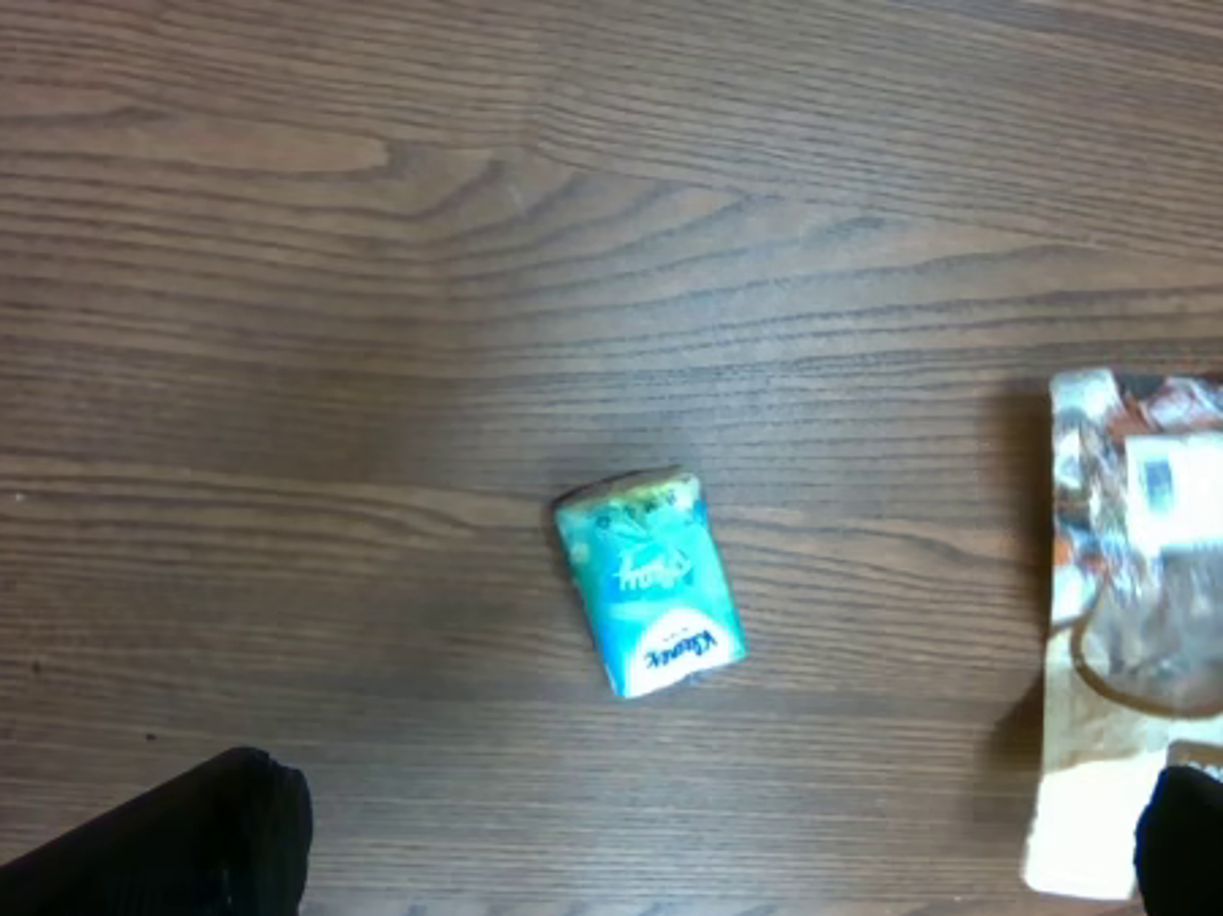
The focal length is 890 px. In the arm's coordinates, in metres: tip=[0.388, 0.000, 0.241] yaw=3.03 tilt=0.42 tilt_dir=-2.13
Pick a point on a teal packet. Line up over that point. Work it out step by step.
Teal packet: at (637, 534)
Where the gripper would land: (596, 543)
Error right in the image ≈ 0.014 m
Error up in the image ≈ 0.003 m
Image right, in the arm's axes = (cos(yaw), sin(yaw)) = (cos(3.03), sin(3.03)) = (-0.994, 0.111)
Image up, in the arm's axes = (-sin(yaw), cos(yaw)) = (-0.111, -0.994)
Move = error right × image right + error up × image up = 0.014 × (-0.994, 0.111) + 0.003 × (-0.111, -0.994) = (-0.014, -0.001) m
Target = tip + move = (0.388, 0.000) + (-0.014, -0.001) = (0.374, -0.001) m
Length of the move = √((-0.014)² + (-0.001)²) = 0.014 m
Already lined up (within 0.02 m)? 0.014 < 0.02, so yes
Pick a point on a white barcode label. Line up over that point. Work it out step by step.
White barcode label: at (1191, 504)
Where the gripper would land: (596, 543)
Error right in the image ≈ 0.230 m
Error up in the image ≈ 0.012 m
Image right, in the arm's axes = (cos(yaw), sin(yaw)) = (cos(3.03), sin(3.03)) = (-0.994, 0.111)
Image up, in the arm's axes = (-sin(yaw), cos(yaw)) = (-0.111, -0.994)
Move = error right × image right + error up × image up = 0.230 × (-0.994, 0.111) + 0.012 × (-0.111, -0.994) = (-0.230, 0.014) m
Target = tip + move = (0.388, 0.000) + (-0.230, 0.014) = (0.158, 0.014) m
Length of the move = √((-0.230)² + 0.014²) = 0.230 m
Already lined up (within 0.02 m)? 0.230 ≥ 0.02, so no
